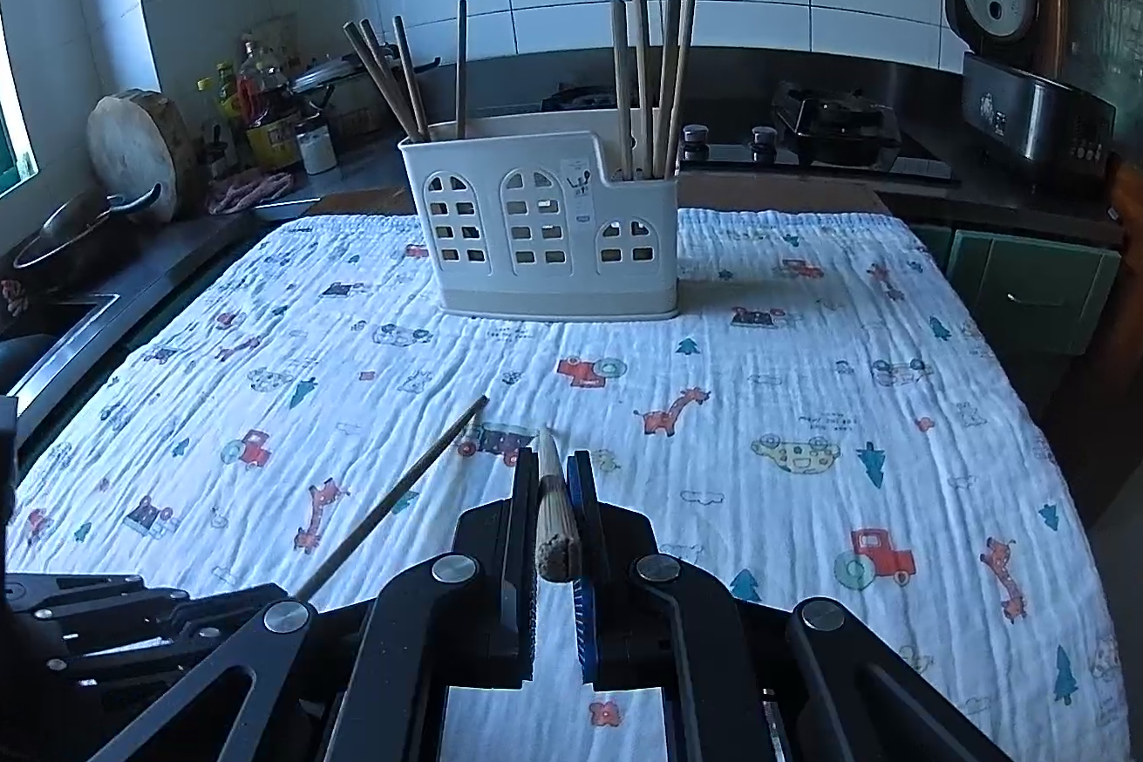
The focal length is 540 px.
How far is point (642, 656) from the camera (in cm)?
6.7
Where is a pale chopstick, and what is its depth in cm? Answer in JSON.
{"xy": [418, 110], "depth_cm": 35.9}
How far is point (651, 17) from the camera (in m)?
1.00
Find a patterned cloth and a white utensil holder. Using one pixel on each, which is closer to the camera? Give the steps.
Patterned cloth: at (825, 429), depth ≈ 28.0 cm
White utensil holder: at (529, 232), depth ≈ 37.4 cm
Comparison: 28.0 < 37.4
Answer: patterned cloth
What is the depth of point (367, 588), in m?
0.23
